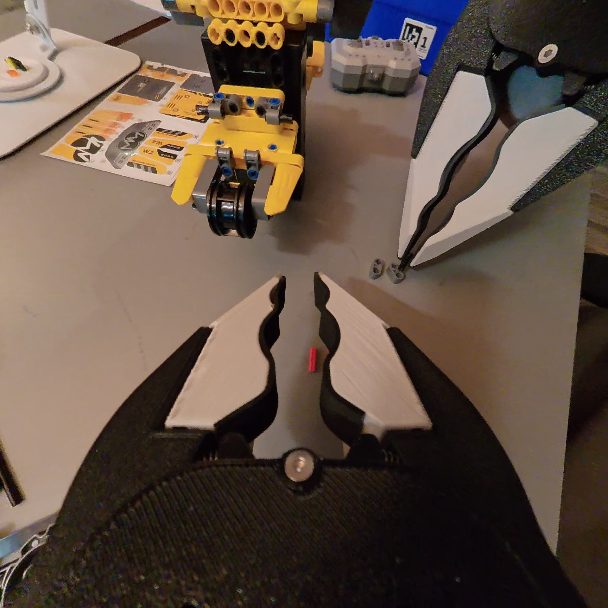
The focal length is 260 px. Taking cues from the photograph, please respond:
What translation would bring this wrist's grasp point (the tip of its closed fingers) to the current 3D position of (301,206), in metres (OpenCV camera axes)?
(-0.002, -0.074, 0.079)

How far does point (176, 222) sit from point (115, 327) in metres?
0.097

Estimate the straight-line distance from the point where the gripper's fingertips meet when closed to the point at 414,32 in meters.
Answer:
0.382

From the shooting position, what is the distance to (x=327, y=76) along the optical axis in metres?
0.329

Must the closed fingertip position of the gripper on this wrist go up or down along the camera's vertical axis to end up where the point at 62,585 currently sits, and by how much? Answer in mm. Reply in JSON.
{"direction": "down", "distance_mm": 58}

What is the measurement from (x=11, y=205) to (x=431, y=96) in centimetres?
32.3

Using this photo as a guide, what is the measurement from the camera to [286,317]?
18.5cm

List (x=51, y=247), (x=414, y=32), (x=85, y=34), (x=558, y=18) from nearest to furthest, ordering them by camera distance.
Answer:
1. (x=558, y=18)
2. (x=51, y=247)
3. (x=414, y=32)
4. (x=85, y=34)

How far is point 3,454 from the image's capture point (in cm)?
14.1

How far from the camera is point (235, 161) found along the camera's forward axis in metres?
0.150

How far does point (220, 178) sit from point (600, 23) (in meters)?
0.171

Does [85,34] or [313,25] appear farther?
[85,34]

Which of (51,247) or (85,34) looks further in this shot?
(85,34)

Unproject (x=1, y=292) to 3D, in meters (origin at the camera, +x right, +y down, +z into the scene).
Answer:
(-0.214, -0.008, 0.180)

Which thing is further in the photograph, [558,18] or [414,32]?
[414,32]

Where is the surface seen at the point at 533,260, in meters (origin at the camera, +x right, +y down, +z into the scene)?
(0.198, -0.037, 0.220)

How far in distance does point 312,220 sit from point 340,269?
0.054 metres

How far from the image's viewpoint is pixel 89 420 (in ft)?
0.493

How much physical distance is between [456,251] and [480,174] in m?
0.113

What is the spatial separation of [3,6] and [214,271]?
3.484 metres

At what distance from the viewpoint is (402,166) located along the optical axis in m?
0.263

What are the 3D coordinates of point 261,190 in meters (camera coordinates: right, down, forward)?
(-0.023, -0.062, 0.138)

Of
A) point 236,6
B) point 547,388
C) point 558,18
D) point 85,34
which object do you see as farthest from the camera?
point 85,34

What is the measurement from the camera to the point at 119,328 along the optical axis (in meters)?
0.175

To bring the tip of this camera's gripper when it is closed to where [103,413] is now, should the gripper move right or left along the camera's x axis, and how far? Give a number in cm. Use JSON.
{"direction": "left", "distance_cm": 12.0}

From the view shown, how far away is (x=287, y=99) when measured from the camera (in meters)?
0.160

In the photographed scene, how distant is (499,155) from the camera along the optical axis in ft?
0.419
